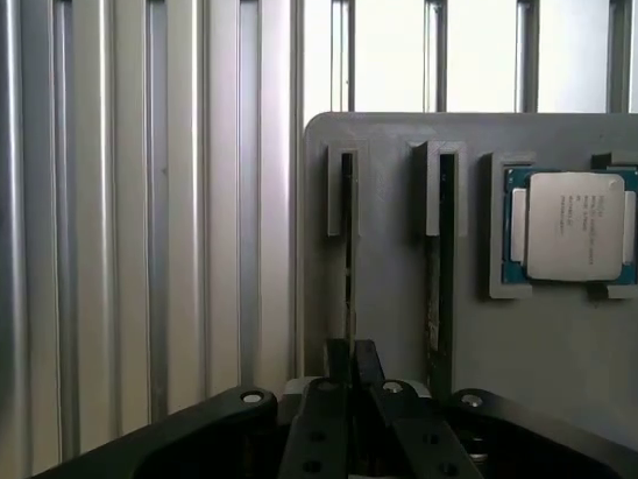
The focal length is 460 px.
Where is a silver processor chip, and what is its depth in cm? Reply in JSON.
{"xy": [575, 208], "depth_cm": 17.5}
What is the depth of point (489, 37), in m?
0.20
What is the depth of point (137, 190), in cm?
19.9
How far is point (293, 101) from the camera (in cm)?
19.8
